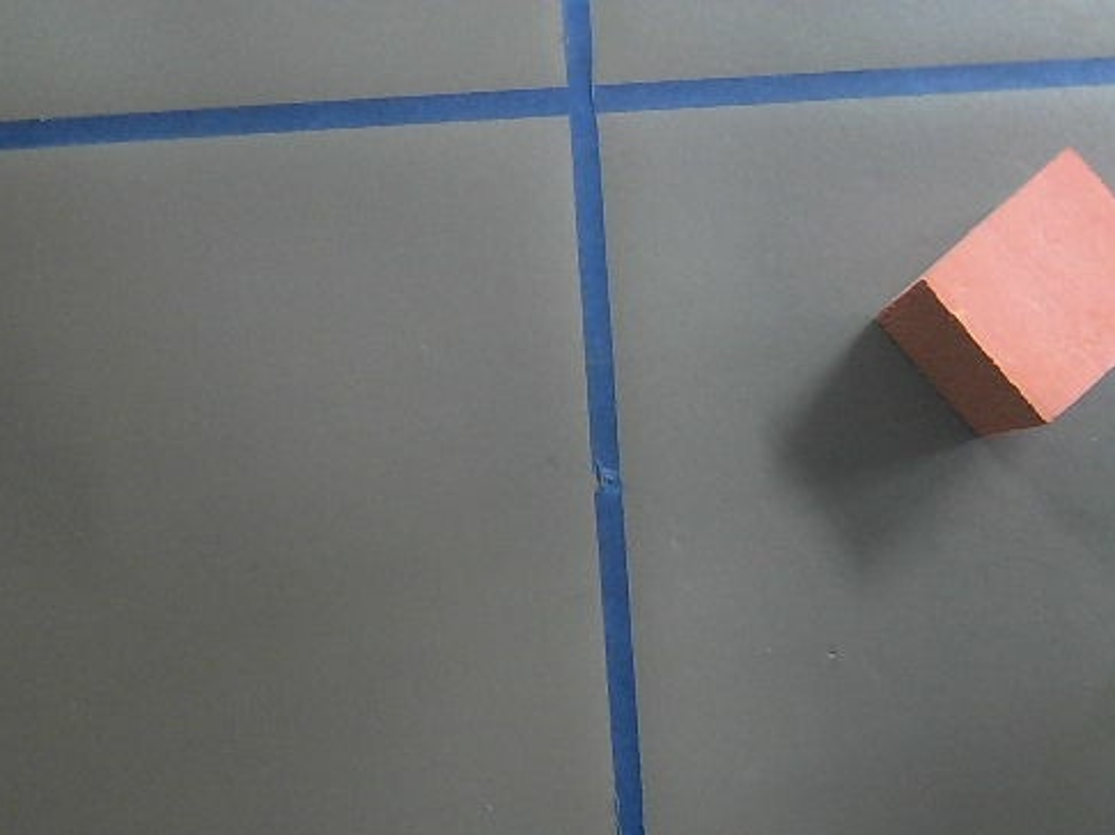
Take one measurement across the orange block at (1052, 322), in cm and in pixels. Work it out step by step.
Physical span ≈ 5.9 cm
Edges: (973, 232), (1100, 376)
Apparent span = √((1100 − 973)² + (376 − 232)²) = 192 px
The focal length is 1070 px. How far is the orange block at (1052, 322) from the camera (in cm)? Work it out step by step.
Depth = focal length × physical span ÷ apparent span = 1070 × 5.9 ÷ 192 = 32.9 cm
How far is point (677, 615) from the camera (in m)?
0.382
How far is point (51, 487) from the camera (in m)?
0.374
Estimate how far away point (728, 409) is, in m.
0.380
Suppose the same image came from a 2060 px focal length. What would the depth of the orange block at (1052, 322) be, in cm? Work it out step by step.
Depth = focal length × physical span ÷ apparent span = 2060 × 5.9 ÷ 192 = 63.3 cm
